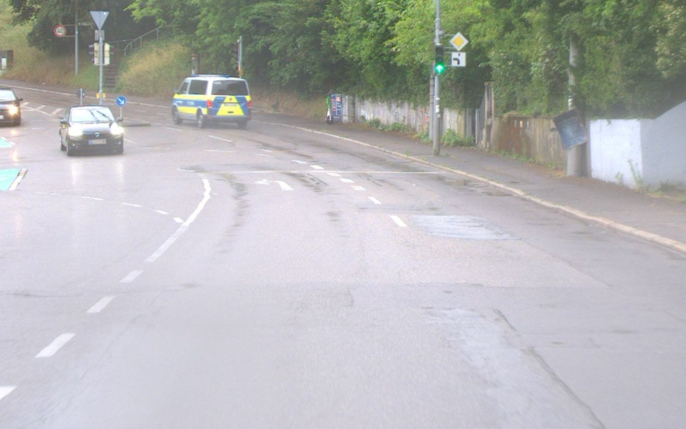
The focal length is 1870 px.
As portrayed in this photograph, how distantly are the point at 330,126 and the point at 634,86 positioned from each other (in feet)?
97.8

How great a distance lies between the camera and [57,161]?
53.9 m

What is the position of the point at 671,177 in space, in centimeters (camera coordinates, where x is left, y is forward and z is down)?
(-673, 3827, -76)

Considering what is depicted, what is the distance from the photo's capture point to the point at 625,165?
41363mm

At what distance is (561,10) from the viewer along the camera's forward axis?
4276cm

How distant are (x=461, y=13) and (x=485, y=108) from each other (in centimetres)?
311

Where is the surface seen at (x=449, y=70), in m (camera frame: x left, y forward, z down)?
(-3.08, 54.13, -4.15)

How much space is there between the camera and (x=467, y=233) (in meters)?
26.2

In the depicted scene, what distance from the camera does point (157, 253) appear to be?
74.5 feet

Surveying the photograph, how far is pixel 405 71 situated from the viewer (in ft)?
221

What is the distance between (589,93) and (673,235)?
18635 mm

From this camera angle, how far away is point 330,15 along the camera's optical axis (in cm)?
7008

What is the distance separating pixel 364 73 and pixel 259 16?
8.61m

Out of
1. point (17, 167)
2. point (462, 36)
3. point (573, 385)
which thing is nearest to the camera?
point (573, 385)

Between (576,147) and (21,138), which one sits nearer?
(576,147)

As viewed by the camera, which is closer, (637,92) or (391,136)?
(637,92)

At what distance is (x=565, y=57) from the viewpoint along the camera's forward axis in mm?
47046

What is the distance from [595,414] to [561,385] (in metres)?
1.23

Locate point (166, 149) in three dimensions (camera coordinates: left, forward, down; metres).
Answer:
(5.45, 57.64, -1.98)

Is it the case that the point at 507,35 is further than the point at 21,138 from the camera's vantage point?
No

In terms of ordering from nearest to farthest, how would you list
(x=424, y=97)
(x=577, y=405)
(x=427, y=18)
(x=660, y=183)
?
(x=577, y=405)
(x=660, y=183)
(x=427, y=18)
(x=424, y=97)

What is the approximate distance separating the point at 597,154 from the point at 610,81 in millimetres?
3270

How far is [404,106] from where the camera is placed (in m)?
68.7
